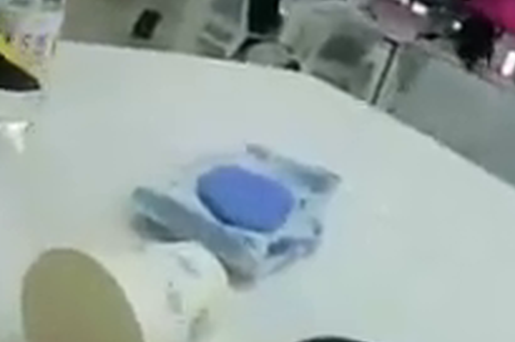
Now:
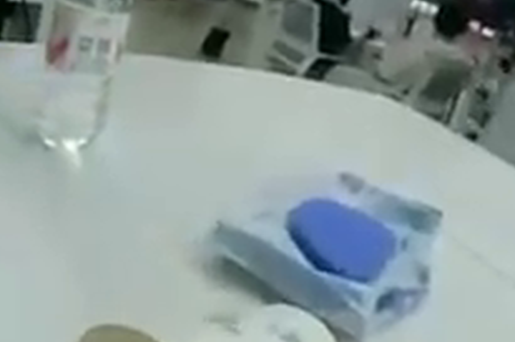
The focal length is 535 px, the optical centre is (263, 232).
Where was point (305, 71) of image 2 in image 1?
[233, 51]
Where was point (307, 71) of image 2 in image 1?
[236, 51]
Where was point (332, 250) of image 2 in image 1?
[236, 208]
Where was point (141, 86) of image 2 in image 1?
[75, 71]
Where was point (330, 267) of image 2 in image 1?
[232, 221]
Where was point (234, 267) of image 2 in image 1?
[150, 223]
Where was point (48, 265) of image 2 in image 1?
[1, 223]
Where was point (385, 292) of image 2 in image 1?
[278, 240]
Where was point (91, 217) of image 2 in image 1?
[34, 186]
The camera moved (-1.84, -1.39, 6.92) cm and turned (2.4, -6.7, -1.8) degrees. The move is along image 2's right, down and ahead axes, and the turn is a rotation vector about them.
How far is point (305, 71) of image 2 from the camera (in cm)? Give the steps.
Match in image 1: (233, 51)
Lens distortion: too large to triangulate
Depth ≈ 347.7 cm
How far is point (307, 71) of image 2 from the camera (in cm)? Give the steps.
Match in image 1: (236, 51)
Lens distortion: too large to triangulate
Depth ≈ 347.6 cm
